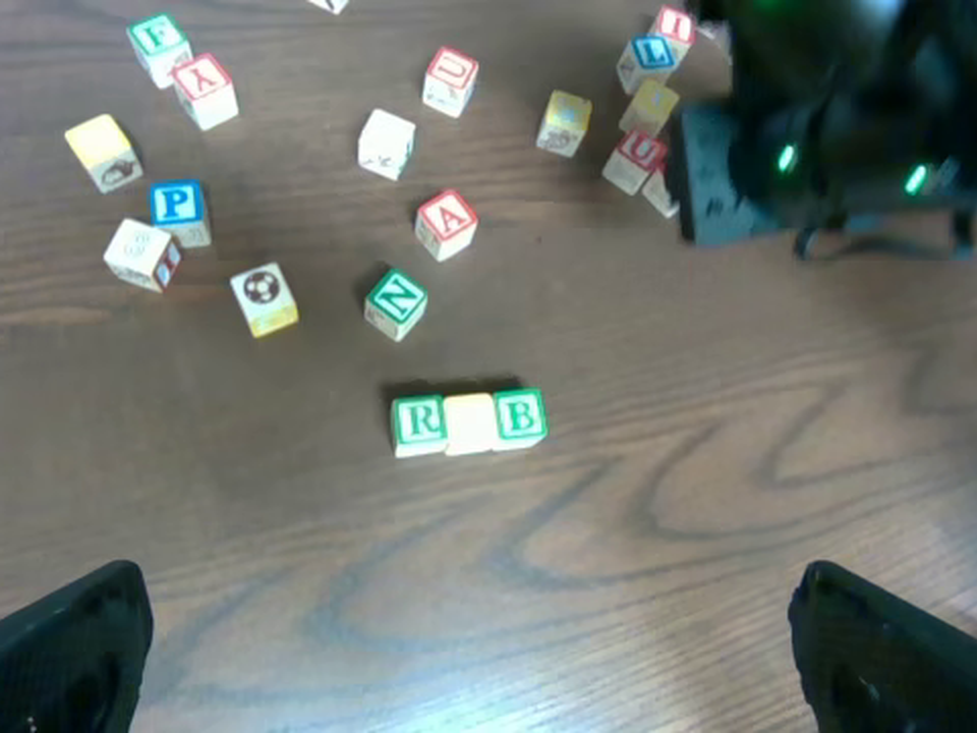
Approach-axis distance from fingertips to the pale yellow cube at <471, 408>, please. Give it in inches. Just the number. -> 10.8
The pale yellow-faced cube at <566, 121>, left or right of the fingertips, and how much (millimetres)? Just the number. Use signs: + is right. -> +73
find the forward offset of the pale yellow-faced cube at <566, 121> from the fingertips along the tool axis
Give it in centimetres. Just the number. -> 43.1
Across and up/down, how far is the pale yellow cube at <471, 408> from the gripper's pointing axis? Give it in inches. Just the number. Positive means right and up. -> [+0.2, -4.9]
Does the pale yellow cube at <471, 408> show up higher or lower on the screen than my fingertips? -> higher
